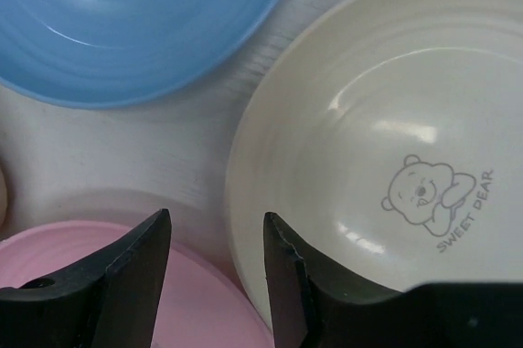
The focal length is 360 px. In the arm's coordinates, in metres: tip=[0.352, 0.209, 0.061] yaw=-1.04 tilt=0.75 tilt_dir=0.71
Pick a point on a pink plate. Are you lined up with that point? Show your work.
Pink plate: pixel (213, 343)
Spot straight below the gripper: (225, 207)
Gap right in the picture ≈ -0.011 m
Gap up in the picture ≈ -0.088 m
Picture right, in the arm's axes = (cos(yaw), sin(yaw)) = (cos(-1.04), sin(-1.04)) = (0.506, -0.862)
Picture up, in the arm's axes = (-sin(yaw), cos(yaw)) = (0.862, 0.506)
Move = gap right · picture right + gap up · picture up = -0.011 · (0.506, -0.862) + (-0.088) · (0.862, 0.506) = (-0.081, -0.035) m
New position = tip + move = (0.352, 0.209) + (-0.081, -0.035) = (0.271, 0.174) m
Distance to move = √((-0.081)² + (-0.035)²) = 0.088 m
Lined up (within 0.02 m)? 0.088 ≥ 0.02, so no
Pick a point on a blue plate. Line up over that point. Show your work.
Blue plate: pixel (75, 31)
Spot straight below the gripper: (225, 207)
Gap right in the picture ≈ -0.080 m
Gap up in the picture ≈ 0.087 m
Picture right, in the arm's axes = (cos(yaw), sin(yaw)) = (cos(-1.04), sin(-1.04)) = (0.506, -0.862)
Picture up, in the arm's axes = (-sin(yaw), cos(yaw)) = (0.862, 0.506)
Move = gap right · picture right + gap up · picture up = -0.080 · (0.506, -0.862) + 0.087 · (0.862, 0.506) = (0.035, 0.113) m
New position = tip + move = (0.352, 0.209) + (0.035, 0.113) = (0.387, 0.322) m
Distance to move = √(0.035² + 0.113²) = 0.118 m
Lined up already (within 0.02 m)? 0.118 ≥ 0.02, so no
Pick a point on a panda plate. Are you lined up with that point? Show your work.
Panda plate: pixel (379, 138)
Spot straight below the gripper: (225, 207)
Gap right in the picture ≈ 0.072 m
Gap up in the picture ≈ 0.034 m
Picture right, in the arm's axes = (cos(yaw), sin(yaw)) = (cos(-1.04), sin(-1.04)) = (0.506, -0.862)
Picture up, in the arm's axes = (-sin(yaw), cos(yaw)) = (0.862, 0.506)
Move = gap right · picture right + gap up · picture up = 0.072 · (0.506, -0.862) + 0.034 · (0.862, 0.506) = (0.066, -0.045) m
New position = tip + move = (0.352, 0.209) + (0.066, -0.045) = (0.418, 0.164) m
Distance to move = √(0.066² + (-0.045)²) = 0.080 m
Lined up (within 0.02 m)? 0.080 ≥ 0.02, so no
